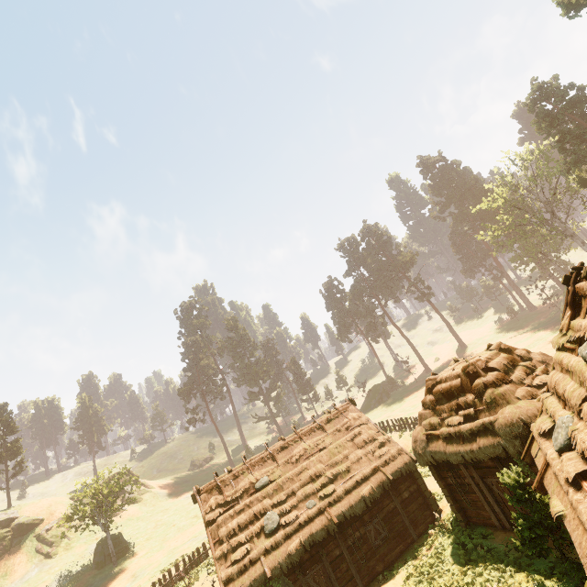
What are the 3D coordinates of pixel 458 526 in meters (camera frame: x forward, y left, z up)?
(14.26, -8.00, -11.34)

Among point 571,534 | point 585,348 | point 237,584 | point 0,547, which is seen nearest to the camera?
point 571,534

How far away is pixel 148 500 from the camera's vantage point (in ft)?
166

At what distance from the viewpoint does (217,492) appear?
18234 millimetres

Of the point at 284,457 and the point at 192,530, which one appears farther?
the point at 192,530

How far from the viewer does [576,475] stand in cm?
659

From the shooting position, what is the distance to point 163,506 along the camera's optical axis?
48.2 m

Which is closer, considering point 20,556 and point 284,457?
point 284,457

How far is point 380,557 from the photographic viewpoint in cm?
1596

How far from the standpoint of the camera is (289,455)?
64.8ft

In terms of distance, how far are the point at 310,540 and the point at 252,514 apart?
349cm

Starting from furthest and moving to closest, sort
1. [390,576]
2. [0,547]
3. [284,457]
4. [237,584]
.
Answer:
[0,547] → [284,457] → [390,576] → [237,584]

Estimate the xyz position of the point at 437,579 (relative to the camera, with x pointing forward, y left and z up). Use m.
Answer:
(12.49, -6.11, -12.16)

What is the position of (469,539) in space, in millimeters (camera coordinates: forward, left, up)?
(13000, -7780, -10908)

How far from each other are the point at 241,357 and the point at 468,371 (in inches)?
2495

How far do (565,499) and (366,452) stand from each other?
43.8 feet

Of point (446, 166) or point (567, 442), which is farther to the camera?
point (446, 166)

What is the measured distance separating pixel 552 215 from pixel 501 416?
45913 millimetres

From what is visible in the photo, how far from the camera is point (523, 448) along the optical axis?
35.6 ft

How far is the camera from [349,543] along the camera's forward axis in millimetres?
15922

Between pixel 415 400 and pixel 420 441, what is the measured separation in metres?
33.5

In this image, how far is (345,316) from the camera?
69500 mm

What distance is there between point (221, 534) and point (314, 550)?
5.04 metres
